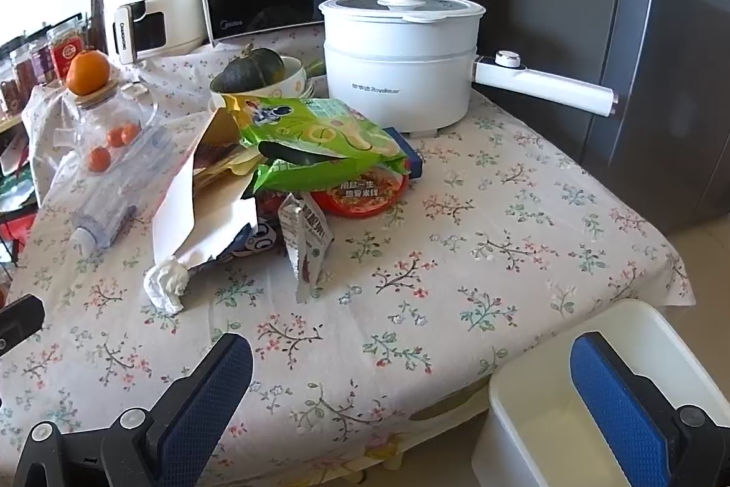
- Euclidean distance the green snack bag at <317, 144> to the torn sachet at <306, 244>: 9.0 cm
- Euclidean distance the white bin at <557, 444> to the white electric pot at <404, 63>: 50.3 cm
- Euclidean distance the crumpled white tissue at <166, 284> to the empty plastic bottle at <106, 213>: 15.6 cm
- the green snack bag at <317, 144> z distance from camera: 33.3 cm
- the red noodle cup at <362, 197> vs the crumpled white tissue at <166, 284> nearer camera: the crumpled white tissue
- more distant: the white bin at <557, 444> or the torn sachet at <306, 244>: the white bin
